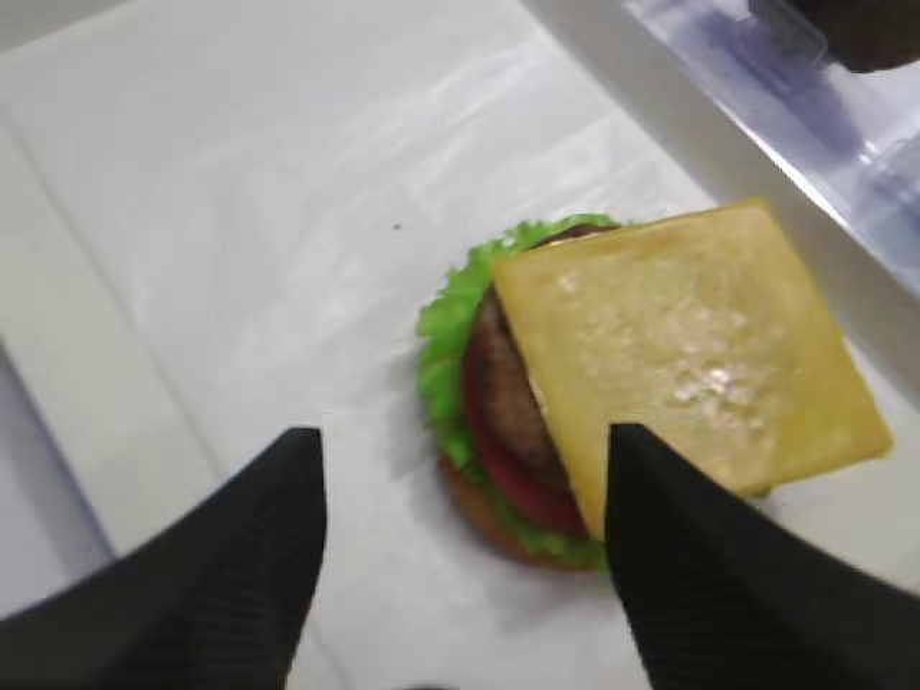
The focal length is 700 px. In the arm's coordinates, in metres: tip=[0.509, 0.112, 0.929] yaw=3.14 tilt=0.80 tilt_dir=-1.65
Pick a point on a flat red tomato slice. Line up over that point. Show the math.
Flat red tomato slice: at (503, 467)
Where the gripper would land: (438, 544)
Error right in the image: about 0.016 m
Error up in the image: about 0.017 m
Image right, in the arm's axes = (cos(yaw), sin(yaw)) = (cos(3.14), sin(3.14)) = (-1.000, 0.002)
Image up, in the arm's axes = (-sin(yaw), cos(yaw)) = (-0.002, -1.000)
Move = error right * image right + error up * image up = 0.016 * (-1.000, 0.002) + 0.017 * (-0.002, -1.000) = (-0.016, -0.017) m
Goal = tip + move = (0.509, 0.112) + (-0.016, -0.017) = (0.493, 0.095) m
Length of the move = sqrt((-0.016)^2 + (-0.017)^2) = 0.023 m
Lined up already (within 0.02 m)? 0.023 >= 0.02, so no
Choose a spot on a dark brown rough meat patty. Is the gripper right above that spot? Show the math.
Dark brown rough meat patty: at (508, 390)
Where the gripper would land: (438, 544)
Error right in the image: about 0.017 m
Error up in the image: about 0.035 m
Image right, in the arm's axes = (cos(yaw), sin(yaw)) = (cos(3.14), sin(3.14)) = (-1.000, 0.002)
Image up, in the arm's axes = (-sin(yaw), cos(yaw)) = (-0.002, -1.000)
Move = error right * image right + error up * image up = 0.017 * (-1.000, 0.002) + 0.035 * (-0.002, -1.000) = (-0.017, -0.035) m
Goal = tip + move = (0.509, 0.112) + (-0.017, -0.035) = (0.492, 0.077) m
Length of the move = sqrt((-0.017)^2 + (-0.035)^2) = 0.039 m
Lined up (within 0.02 m)? 0.039 >= 0.02, so no
